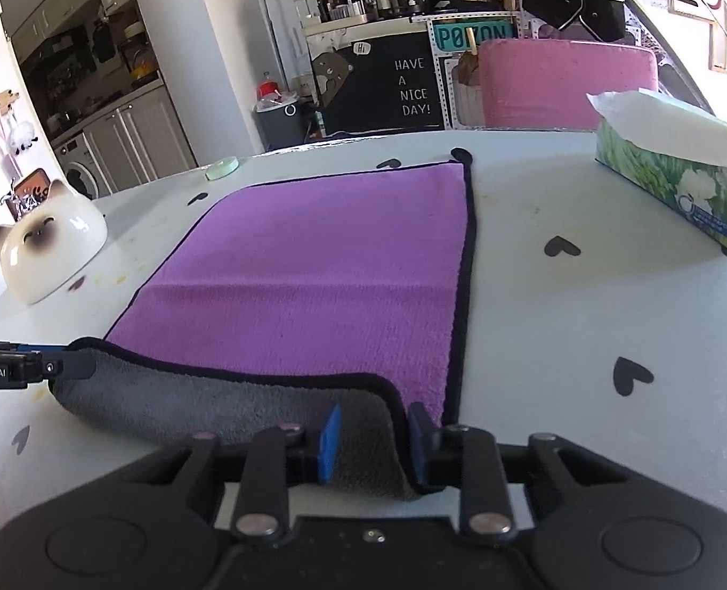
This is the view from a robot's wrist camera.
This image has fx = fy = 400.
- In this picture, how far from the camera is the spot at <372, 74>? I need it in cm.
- 167.7cm
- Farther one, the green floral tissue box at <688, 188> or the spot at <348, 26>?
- the spot at <348, 26>
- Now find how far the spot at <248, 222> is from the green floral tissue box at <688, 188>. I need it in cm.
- 39.6cm
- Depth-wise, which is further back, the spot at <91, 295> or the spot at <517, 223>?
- the spot at <91, 295>
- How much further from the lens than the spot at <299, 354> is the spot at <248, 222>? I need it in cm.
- 14.2cm
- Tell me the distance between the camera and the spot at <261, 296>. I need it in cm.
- 28.2cm
